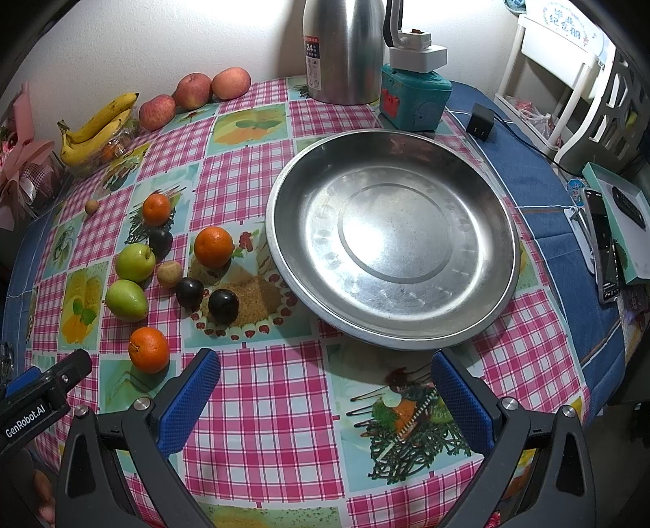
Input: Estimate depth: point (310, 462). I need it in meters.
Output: Depth: 0.140 meters.
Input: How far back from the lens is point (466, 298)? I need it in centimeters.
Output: Maybe 19.3 centimeters.
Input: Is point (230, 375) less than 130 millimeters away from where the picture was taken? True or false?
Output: False
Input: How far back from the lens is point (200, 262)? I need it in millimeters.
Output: Close to 199 millimeters.
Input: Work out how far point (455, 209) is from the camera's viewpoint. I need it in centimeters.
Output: Approximately 23.4 centimeters.
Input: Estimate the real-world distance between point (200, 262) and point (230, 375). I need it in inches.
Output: Just about 3.9 inches.
